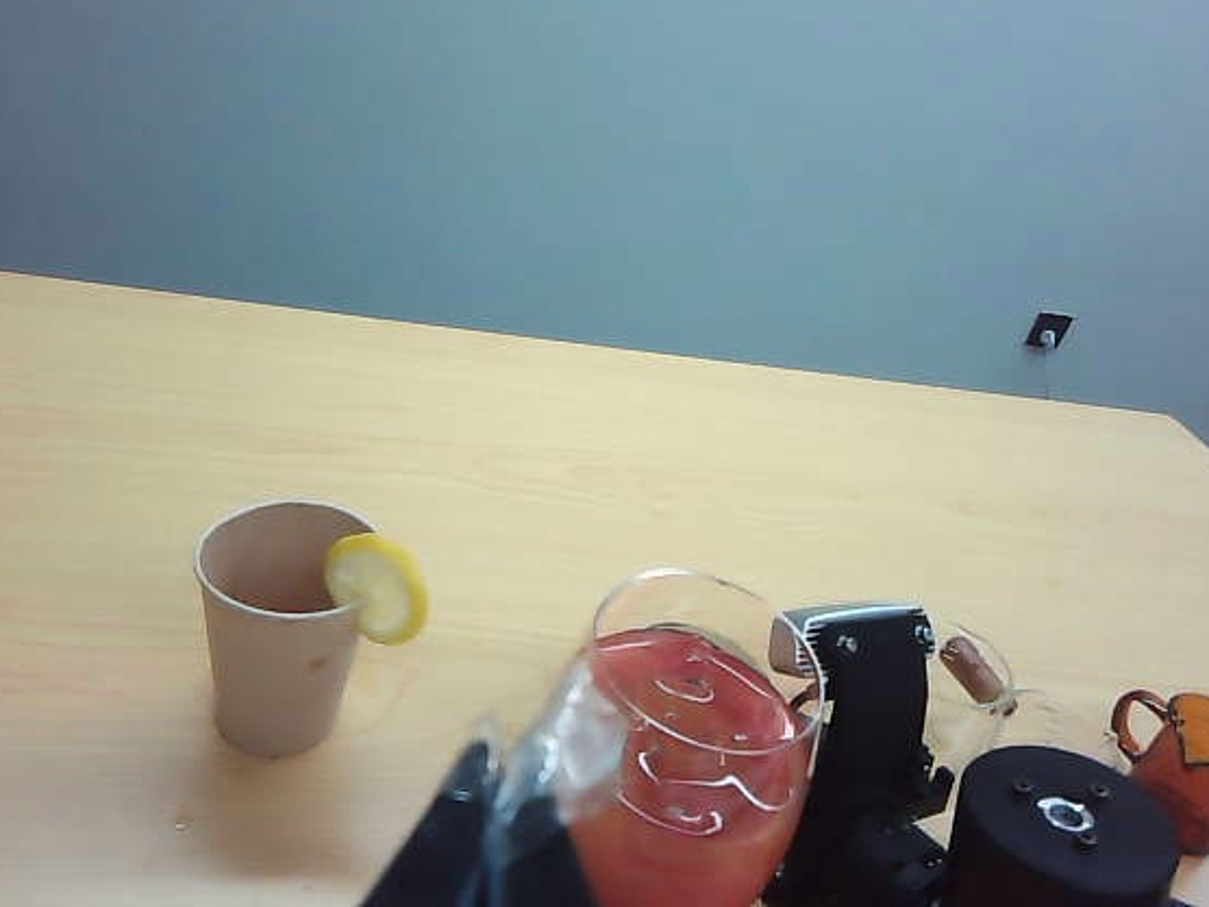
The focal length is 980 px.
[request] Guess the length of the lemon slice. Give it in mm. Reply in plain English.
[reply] A ruler laid along the lemon slice would read about 49 mm.
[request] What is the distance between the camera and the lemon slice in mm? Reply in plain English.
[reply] The lemon slice sits 395 mm from the camera.
